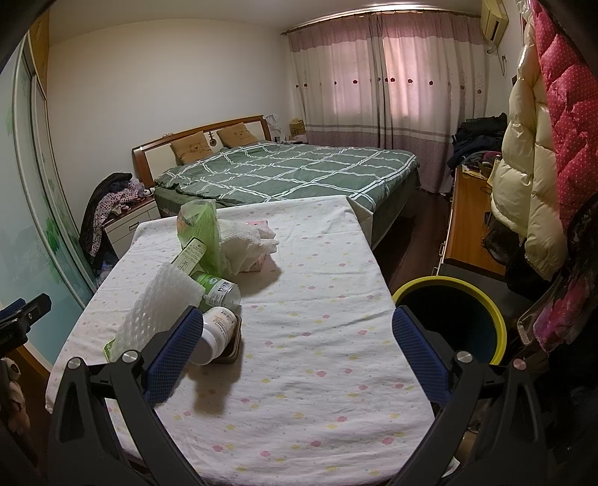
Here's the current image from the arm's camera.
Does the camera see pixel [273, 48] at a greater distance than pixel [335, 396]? Yep
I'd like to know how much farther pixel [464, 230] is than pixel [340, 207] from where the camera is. 20 centimetres
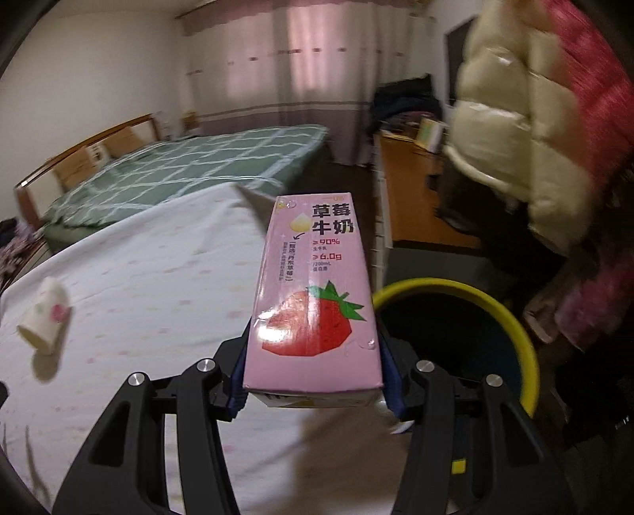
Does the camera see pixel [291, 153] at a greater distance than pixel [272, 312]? Yep
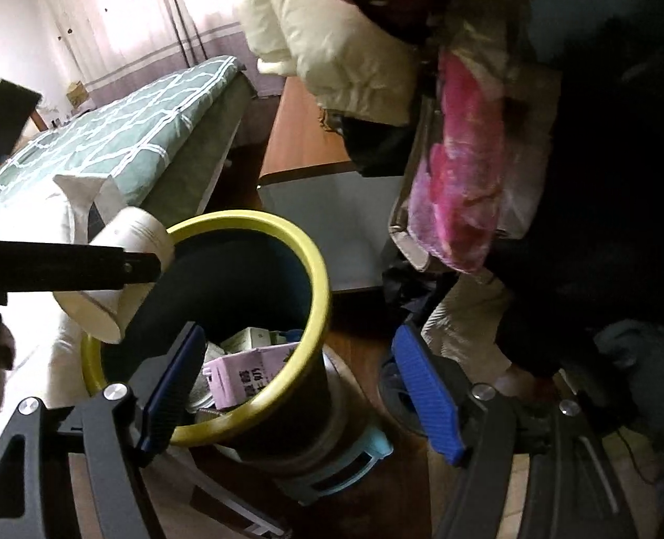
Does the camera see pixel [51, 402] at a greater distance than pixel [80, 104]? Nope
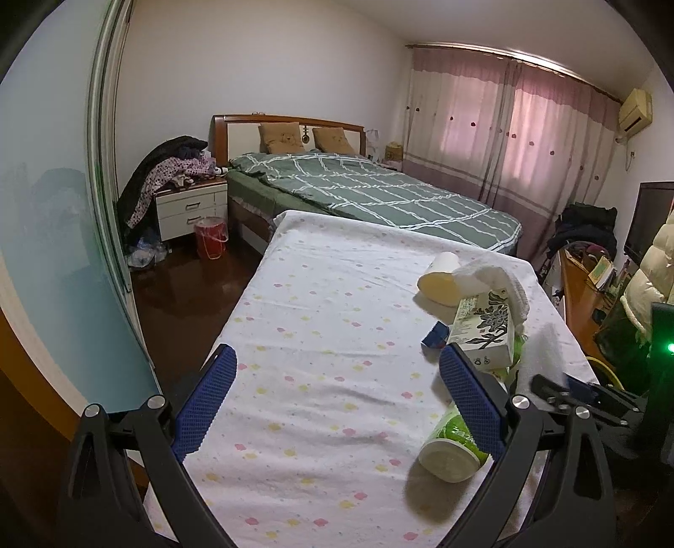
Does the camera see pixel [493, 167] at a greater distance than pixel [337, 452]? Yep
